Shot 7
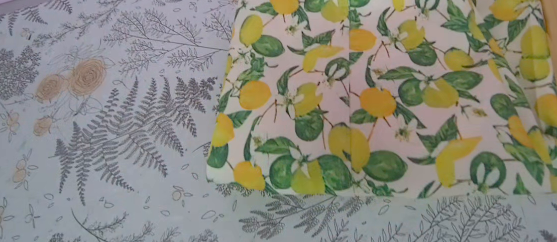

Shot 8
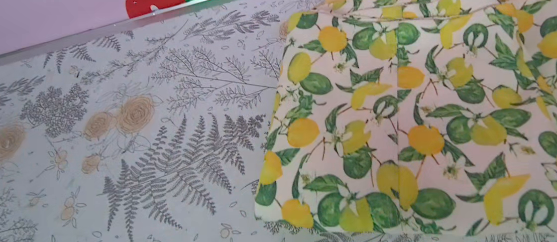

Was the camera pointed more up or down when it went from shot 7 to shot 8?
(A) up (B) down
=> A
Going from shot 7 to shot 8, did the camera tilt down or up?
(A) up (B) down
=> A
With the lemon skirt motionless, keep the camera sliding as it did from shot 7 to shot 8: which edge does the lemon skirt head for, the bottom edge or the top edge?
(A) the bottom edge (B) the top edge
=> A
